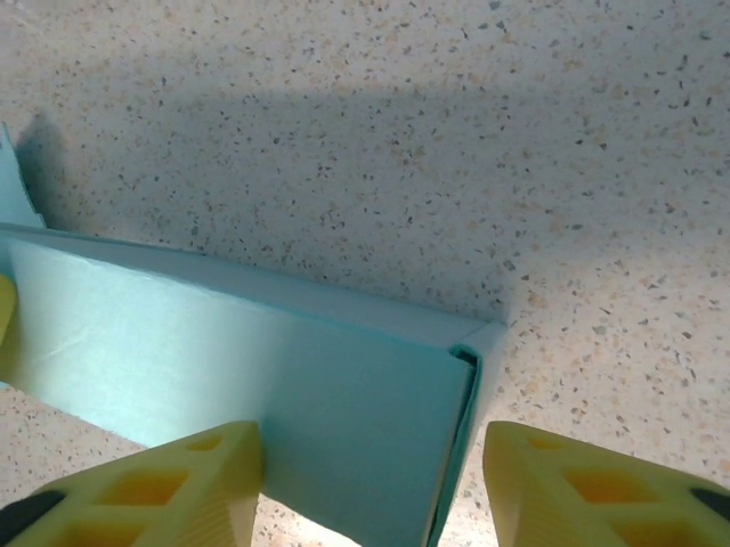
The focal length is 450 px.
<question>From the camera, how far is the spot at pixel [302, 254] (centimeters)? Just the number.</question>
<answer>20.6</answer>
<question>Tell me how far it is between the spot at pixel [178, 97] and the spot at pixel [449, 243]. (in centimeters) Just the number.</question>
<answer>16.3</answer>
<question>Tell me the distance between the camera and the spot at pixel [408, 193]. (in centimeters) Just the number.</question>
<answer>19.0</answer>
<question>Hey, which is nearer the camera, the spot at pixel [215, 465] or the spot at pixel [178, 97]?</question>
<answer>spot at pixel [215, 465]</answer>
<question>I'd like the distance from the camera to the spot at pixel [335, 479]. (in centimeters) Just the number.</question>
<answer>8.8</answer>
<question>Give the range difference of the spot at pixel [257, 196] relative to the spot at pixel [449, 243]. (in centimeters) Just the number.</question>
<answer>3.2</answer>
